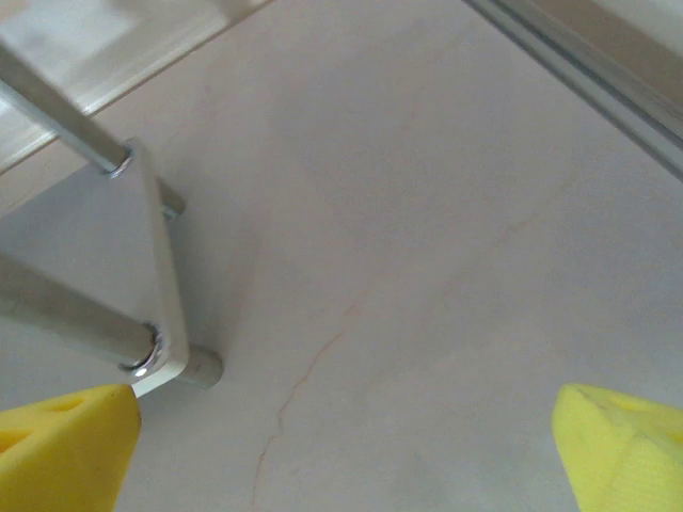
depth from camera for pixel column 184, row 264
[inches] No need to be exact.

It's about 13 inches away.

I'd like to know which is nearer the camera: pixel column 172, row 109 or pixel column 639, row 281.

It's pixel column 639, row 281.

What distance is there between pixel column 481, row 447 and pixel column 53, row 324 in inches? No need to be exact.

It's about 8 inches.

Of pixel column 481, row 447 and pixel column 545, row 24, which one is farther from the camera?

Farther: pixel column 545, row 24

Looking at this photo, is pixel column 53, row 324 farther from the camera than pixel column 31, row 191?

no

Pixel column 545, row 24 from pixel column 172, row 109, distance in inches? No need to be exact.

My estimate is 14 inches.

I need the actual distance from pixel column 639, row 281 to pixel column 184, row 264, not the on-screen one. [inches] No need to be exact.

It comes to 12 inches.

